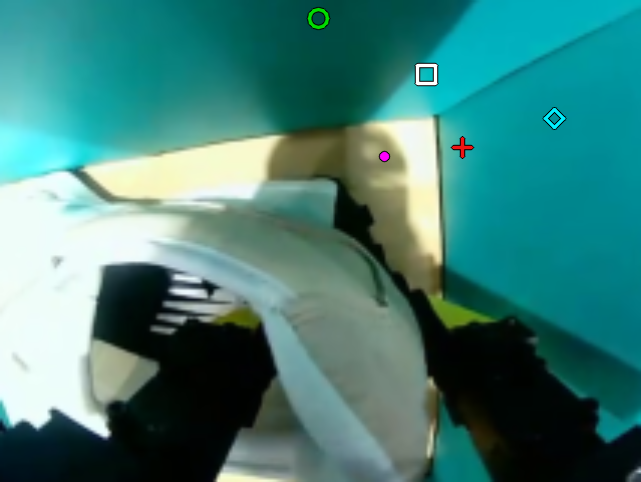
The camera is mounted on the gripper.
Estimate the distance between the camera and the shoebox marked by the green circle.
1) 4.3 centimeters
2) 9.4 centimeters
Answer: 1)
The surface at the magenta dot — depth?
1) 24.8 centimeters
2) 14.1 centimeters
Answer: 2)
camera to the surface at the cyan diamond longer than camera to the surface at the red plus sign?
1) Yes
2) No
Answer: 2)
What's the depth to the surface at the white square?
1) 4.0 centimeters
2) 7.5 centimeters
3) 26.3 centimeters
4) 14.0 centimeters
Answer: 2)
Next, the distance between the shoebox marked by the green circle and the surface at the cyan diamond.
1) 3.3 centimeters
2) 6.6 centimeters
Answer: 2)
